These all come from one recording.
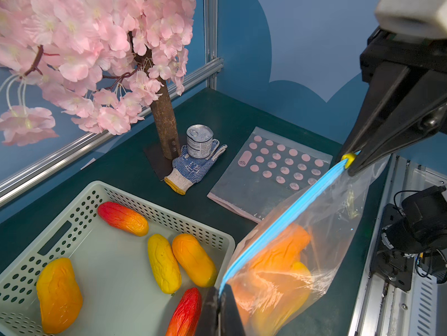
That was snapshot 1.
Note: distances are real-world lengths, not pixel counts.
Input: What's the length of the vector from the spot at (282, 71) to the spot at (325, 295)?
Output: 61.2 centimeters
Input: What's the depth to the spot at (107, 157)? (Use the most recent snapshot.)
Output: 54.1 centimeters
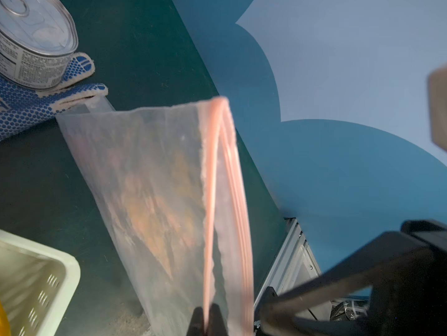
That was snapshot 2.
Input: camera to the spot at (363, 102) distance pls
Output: 39.8 centimeters
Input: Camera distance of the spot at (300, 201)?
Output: 54.1 centimeters
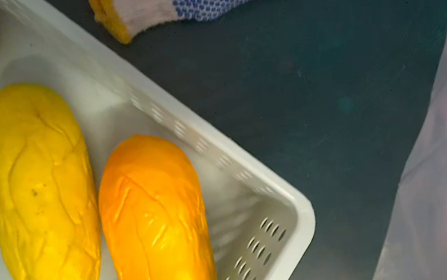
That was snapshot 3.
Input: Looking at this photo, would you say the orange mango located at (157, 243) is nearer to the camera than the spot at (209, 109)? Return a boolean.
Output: true
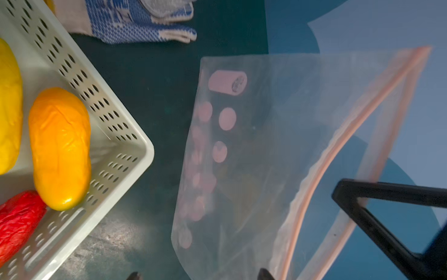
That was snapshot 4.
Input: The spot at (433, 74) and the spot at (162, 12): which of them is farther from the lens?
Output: the spot at (433, 74)
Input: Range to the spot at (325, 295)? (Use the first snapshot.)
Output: 35.9 centimeters
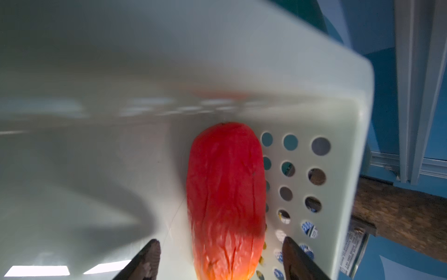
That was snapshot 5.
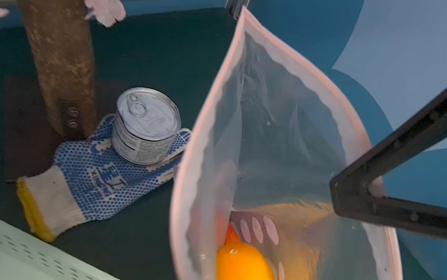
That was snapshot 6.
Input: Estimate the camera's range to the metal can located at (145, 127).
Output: 36.7 centimeters
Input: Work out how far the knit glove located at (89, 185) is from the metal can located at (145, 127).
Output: 9.0 centimeters
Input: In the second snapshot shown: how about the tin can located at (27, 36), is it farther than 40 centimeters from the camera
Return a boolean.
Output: false
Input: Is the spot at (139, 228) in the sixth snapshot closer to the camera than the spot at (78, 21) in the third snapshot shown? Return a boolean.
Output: false
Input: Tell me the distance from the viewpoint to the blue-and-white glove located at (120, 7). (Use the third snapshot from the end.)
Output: 26.1 centimeters
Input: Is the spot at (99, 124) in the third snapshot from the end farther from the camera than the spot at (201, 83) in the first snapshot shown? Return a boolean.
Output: false
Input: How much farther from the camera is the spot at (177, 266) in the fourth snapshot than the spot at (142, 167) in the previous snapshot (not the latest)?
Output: 26.0 centimeters
